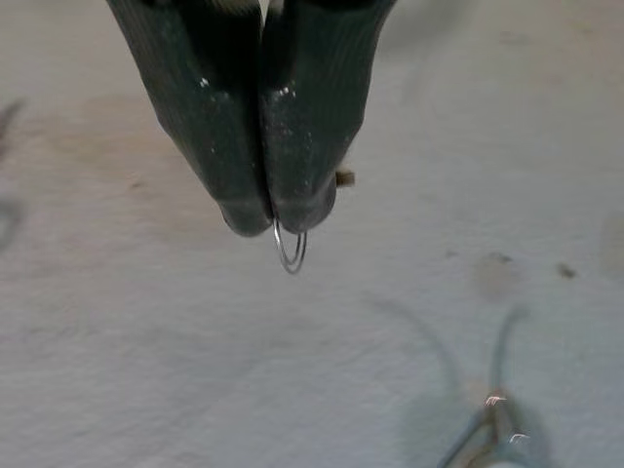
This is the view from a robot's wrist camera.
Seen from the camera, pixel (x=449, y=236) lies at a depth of 19.5cm.
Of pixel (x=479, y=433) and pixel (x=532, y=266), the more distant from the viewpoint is pixel (x=532, y=266).
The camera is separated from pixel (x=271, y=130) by 6.2cm.
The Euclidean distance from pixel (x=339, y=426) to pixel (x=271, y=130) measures 12.3cm.
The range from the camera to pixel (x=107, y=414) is 13.8cm.
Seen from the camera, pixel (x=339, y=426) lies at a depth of 14.8cm.
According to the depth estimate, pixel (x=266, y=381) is 15.2cm from the camera.
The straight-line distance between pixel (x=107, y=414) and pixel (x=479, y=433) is 13.7cm.
